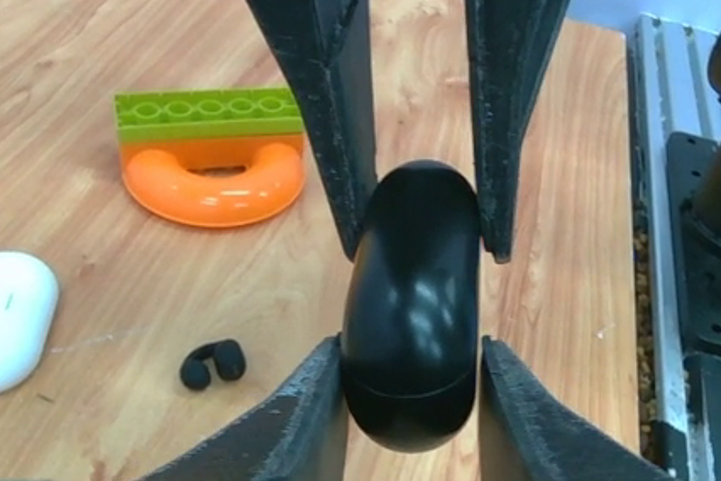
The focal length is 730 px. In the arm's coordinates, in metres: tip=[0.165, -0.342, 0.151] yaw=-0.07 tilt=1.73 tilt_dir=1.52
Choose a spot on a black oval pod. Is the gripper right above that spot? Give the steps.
Black oval pod: at (412, 304)
Where the gripper would land: (416, 353)
Offset right in the picture ~ -0.005 m
Offset up in the picture ~ -0.012 m, after correcting for the viewing angle (in raw pixels, the point is above the landing spot)
Picture right, in the arm's axes = (cos(yaw), sin(yaw)) = (cos(-0.07), sin(-0.07)) = (0.998, -0.070)
Picture up, in the arm's axes = (-sin(yaw), cos(yaw)) = (0.070, 0.998)
Move = offset right * picture right + offset up * picture up = -0.005 * (0.998, -0.070) + (-0.012) * (0.070, 0.998) = (-0.006, -0.012) m
Goal = tip + move = (0.165, -0.342) + (-0.006, -0.012) = (0.159, -0.354) m
Length of the move = sqrt((-0.006)**2 + (-0.012)**2) = 0.013 m
Lined up (within 0.02 m)? 0.013 < 0.02, so yes
